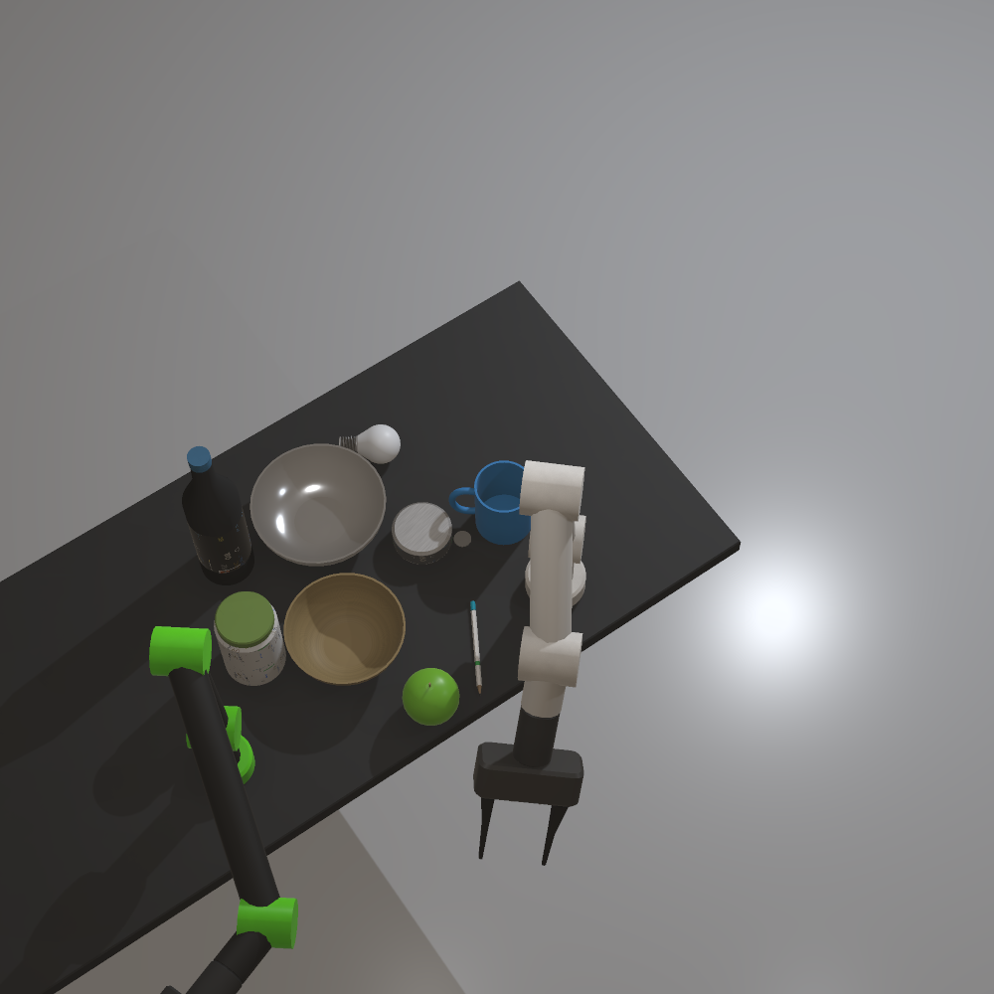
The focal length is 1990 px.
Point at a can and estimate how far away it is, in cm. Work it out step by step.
Pixel: (421, 533)
Endpoints: (421, 502), (421, 564)
Apparent size = 564 − 502 = 62 px
Physical size ≈ 9.0 cm
Distance from the camera = focal length × physical size / apparent size = 1990 × 9.0 / 62 = 288.9 cm
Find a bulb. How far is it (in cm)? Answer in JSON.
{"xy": [375, 443], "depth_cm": 284.5}
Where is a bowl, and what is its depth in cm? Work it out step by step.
Pixel: (318, 504)
Endpoints: (272, 550), (364, 458)
Apparent size = √((364 − 272)² + (550 − 458)²) = 130 px
Physical size ≈ 18.6 cm
Distance from the camera = focal length × physical size / apparent size = 1990 × 18.6 / 130 = 284.7 cm
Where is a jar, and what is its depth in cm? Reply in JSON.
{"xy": [249, 638], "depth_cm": 260.9}
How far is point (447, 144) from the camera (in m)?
4.067
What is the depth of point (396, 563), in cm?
281.3
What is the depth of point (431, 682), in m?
2.649
